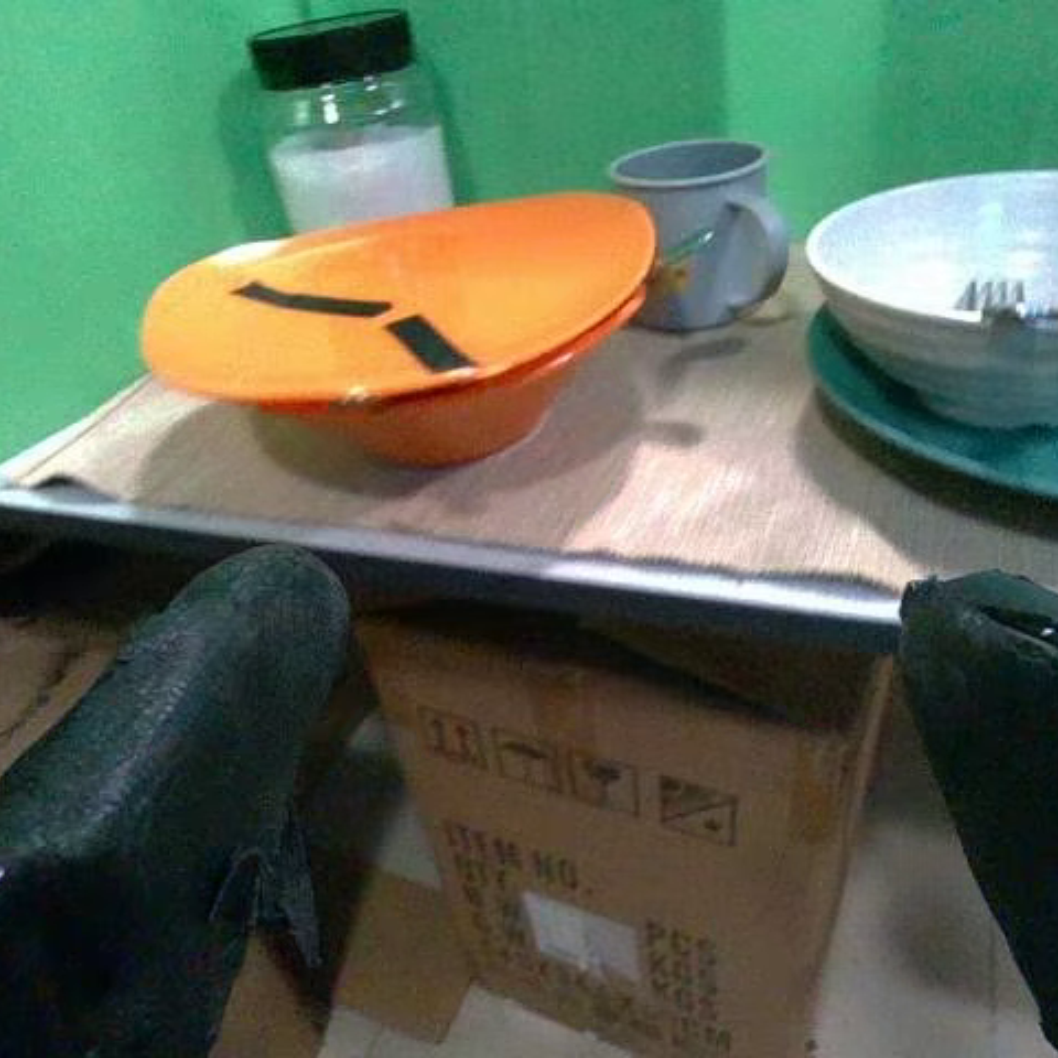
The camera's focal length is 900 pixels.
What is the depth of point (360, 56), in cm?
48.9
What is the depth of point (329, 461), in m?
0.406
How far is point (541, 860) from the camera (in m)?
0.704
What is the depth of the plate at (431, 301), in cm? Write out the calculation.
Real size ≈ 20.8 cm
Edges: (142, 347), (649, 267)
Size in the image = √((649 - 142)² + (347 - 267)²) = 513 px
Depth = focal length × real size / size in the image = 900 × 20.8 / 513 = 36.5 cm
